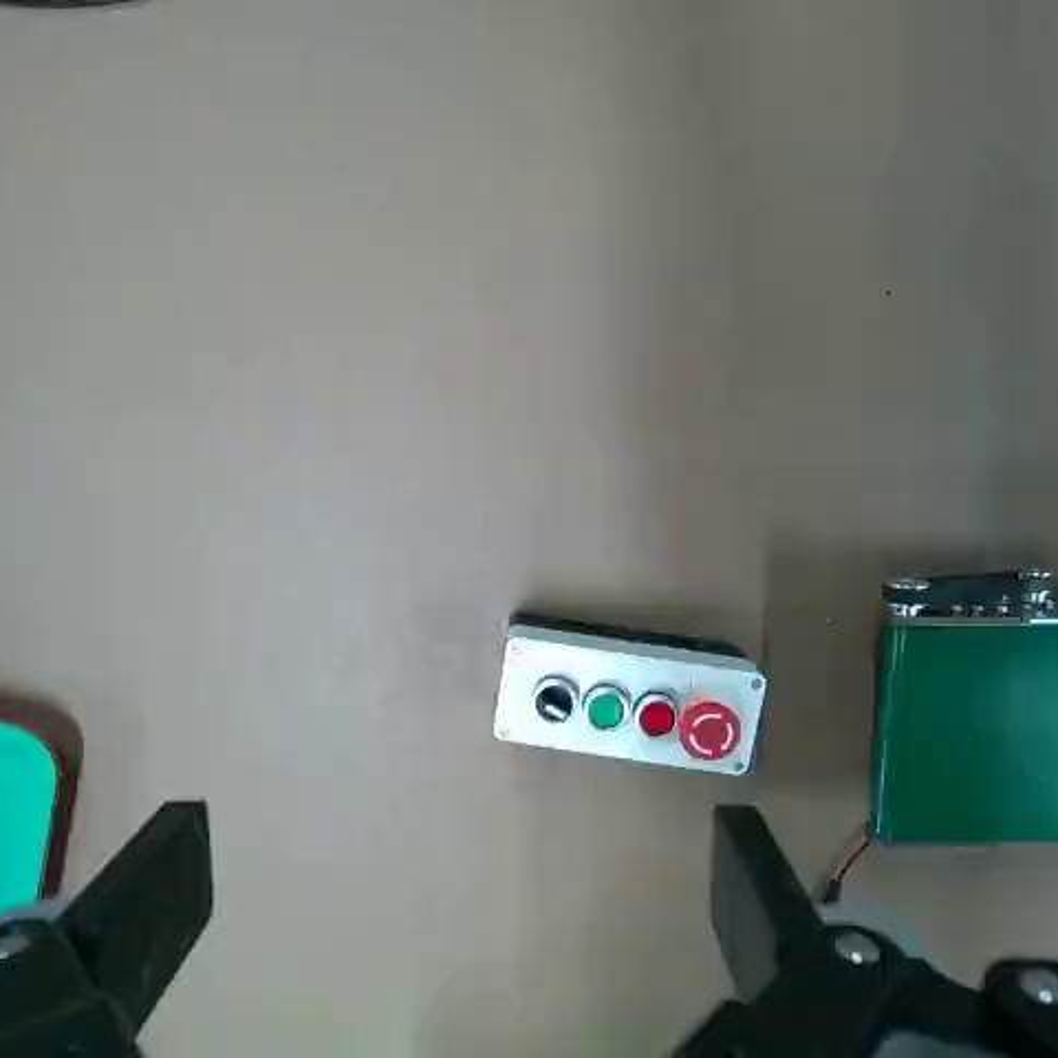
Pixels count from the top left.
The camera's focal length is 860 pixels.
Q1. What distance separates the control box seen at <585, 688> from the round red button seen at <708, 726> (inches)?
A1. about 3.2 inches

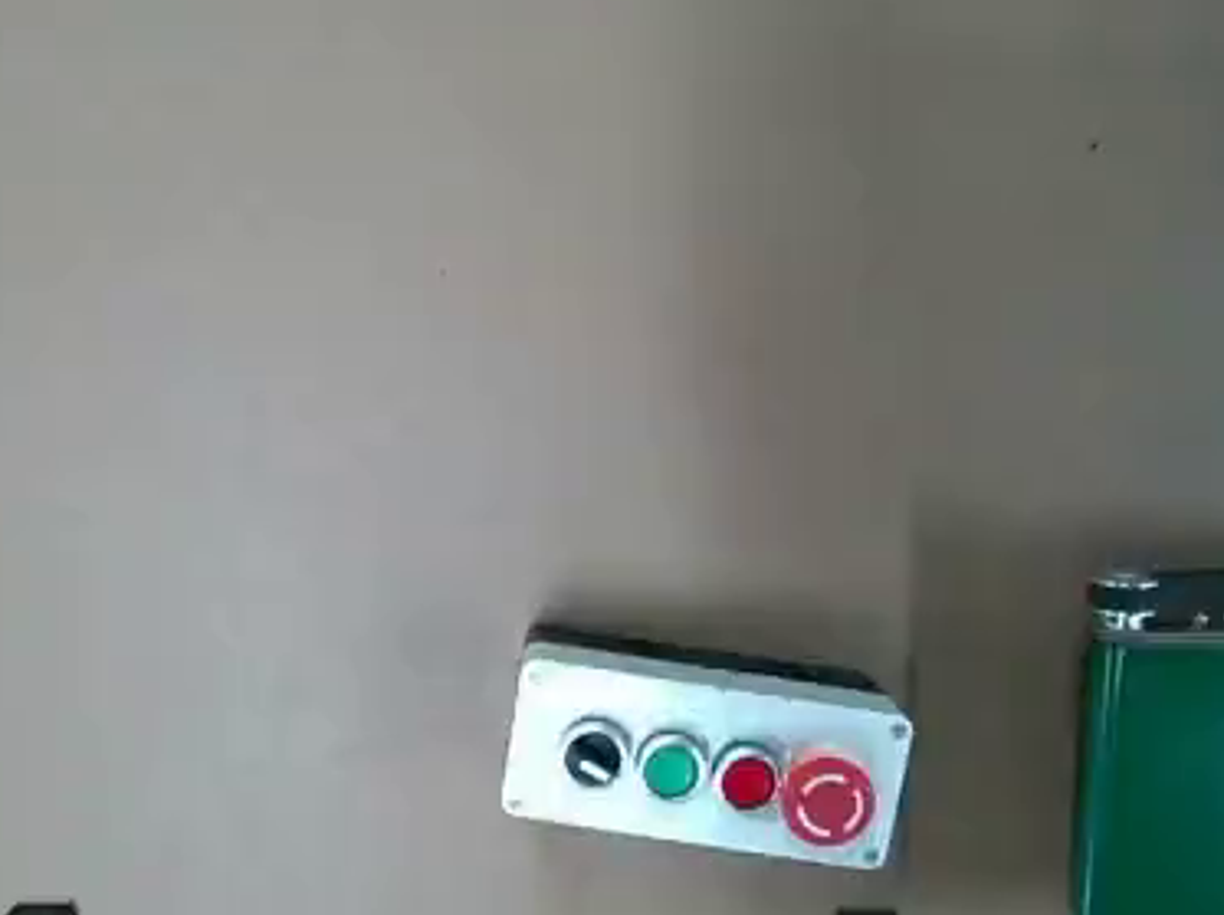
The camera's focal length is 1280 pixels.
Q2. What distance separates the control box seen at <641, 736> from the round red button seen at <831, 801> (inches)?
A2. about 3.3 inches

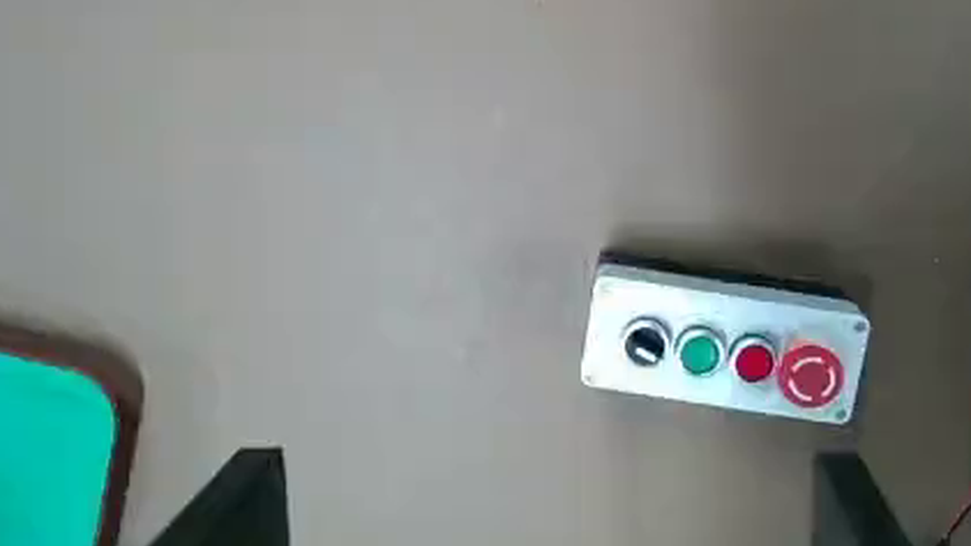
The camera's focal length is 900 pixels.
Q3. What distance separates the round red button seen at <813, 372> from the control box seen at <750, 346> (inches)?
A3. about 1.5 inches

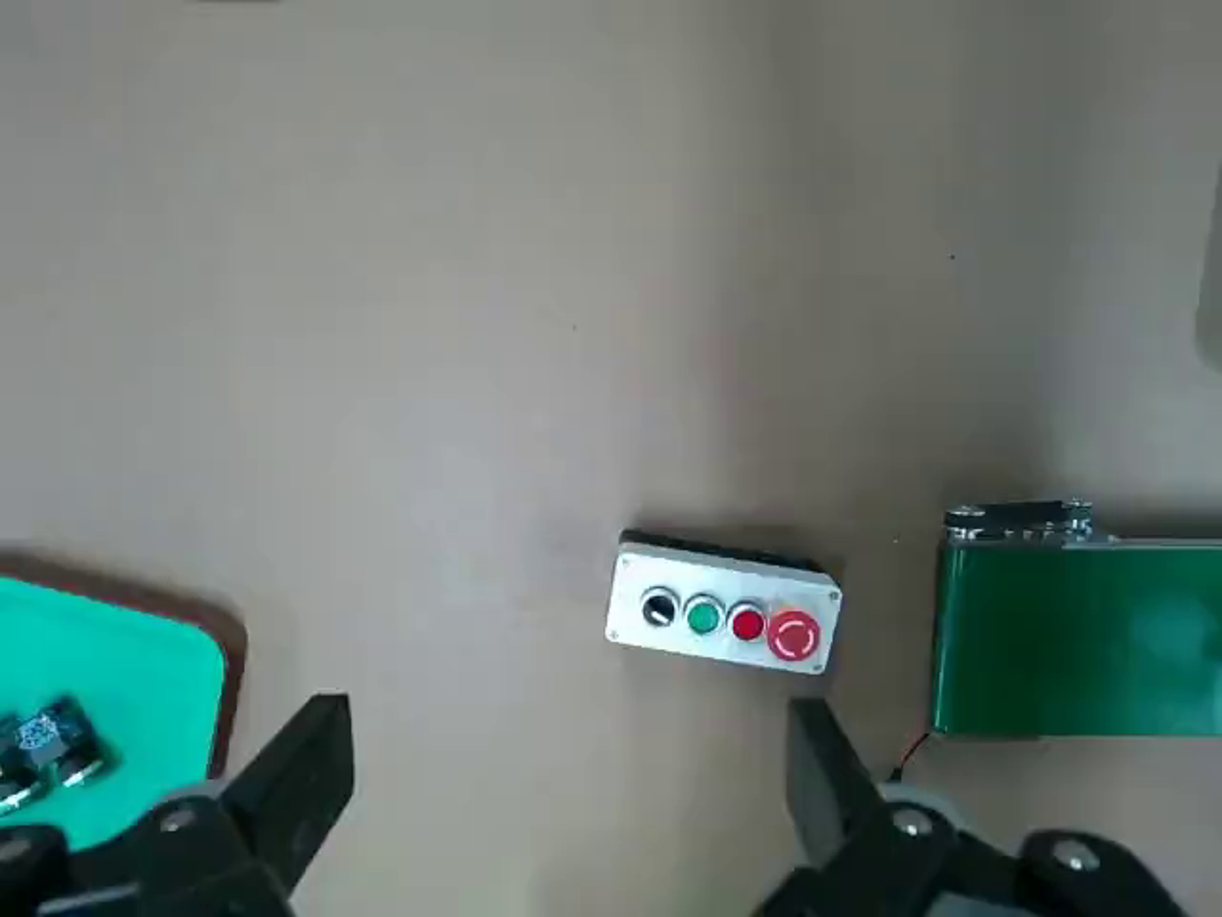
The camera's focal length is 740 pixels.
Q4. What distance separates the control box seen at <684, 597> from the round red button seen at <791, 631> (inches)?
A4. about 3.2 inches

